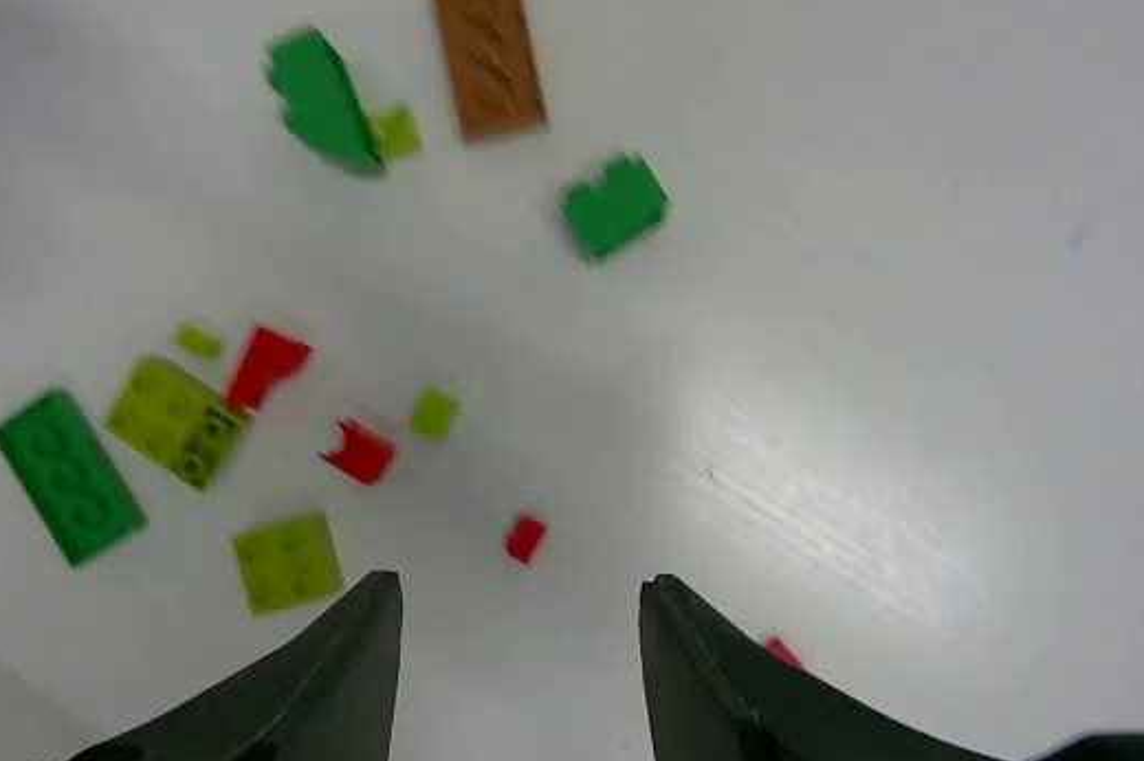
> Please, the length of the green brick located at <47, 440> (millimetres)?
63 millimetres
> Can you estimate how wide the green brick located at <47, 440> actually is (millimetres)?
35 millimetres
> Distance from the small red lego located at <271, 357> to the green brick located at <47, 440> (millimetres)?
100 millimetres
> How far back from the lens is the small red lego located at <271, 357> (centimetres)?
31.9 centimetres
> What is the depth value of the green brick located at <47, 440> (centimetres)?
33.7 centimetres
